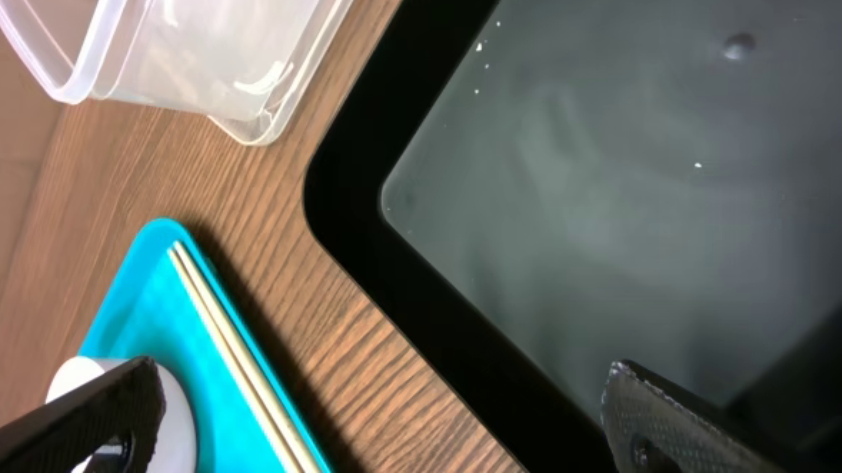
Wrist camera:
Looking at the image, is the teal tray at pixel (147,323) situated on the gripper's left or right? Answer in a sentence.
I'm going with left.

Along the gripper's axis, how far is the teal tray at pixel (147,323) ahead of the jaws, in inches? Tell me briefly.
Still 7.7 inches.

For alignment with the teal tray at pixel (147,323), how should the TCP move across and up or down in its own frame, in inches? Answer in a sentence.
Move the gripper 6.6 inches to the left and 5.4 inches down.

